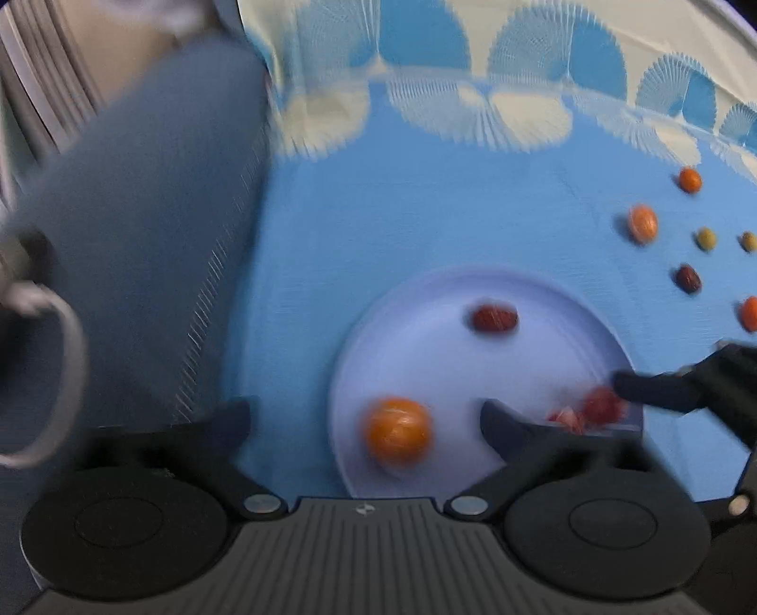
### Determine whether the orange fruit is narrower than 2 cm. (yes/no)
no

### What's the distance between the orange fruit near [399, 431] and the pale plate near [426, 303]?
9.4 cm

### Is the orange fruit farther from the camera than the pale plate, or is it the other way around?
the pale plate

